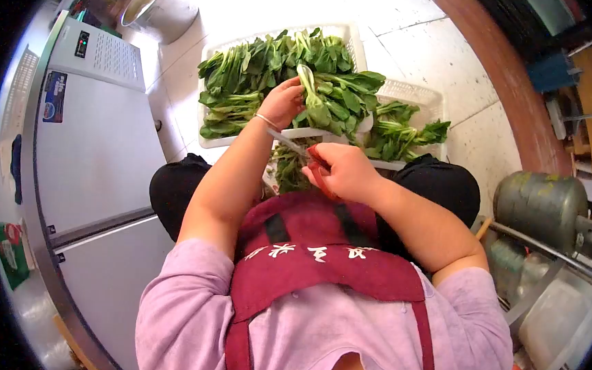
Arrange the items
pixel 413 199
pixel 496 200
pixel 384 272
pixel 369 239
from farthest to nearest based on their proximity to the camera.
pixel 496 200 → pixel 369 239 → pixel 413 199 → pixel 384 272

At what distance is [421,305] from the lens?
168 millimetres

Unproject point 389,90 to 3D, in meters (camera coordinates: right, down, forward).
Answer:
(0.351, -0.361, 0.689)

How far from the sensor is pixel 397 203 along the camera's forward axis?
0.874 ft

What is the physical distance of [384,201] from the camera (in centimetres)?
26.7

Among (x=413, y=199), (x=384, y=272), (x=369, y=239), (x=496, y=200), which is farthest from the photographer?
(x=496, y=200)

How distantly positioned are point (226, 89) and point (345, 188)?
1.370ft

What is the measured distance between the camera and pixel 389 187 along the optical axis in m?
0.282

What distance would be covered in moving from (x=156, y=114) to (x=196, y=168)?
29.00 inches

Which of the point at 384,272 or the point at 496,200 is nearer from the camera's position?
the point at 384,272

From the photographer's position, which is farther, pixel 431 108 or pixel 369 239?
pixel 431 108

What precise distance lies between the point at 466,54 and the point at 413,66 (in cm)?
39.6

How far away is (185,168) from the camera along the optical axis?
0.488 metres

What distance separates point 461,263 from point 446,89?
0.841m

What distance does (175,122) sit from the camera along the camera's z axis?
0.910m

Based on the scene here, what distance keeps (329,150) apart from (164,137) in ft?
3.245

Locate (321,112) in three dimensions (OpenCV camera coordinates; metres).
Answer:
(0.044, -0.130, 0.363)

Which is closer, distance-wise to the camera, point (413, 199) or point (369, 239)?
point (413, 199)

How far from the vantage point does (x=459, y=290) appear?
0.188 meters

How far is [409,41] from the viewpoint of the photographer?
0.717 metres

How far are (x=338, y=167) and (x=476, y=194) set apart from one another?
31.7 cm

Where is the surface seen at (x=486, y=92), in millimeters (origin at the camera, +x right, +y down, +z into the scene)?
(978, -489, 676)

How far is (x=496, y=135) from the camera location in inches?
26.66
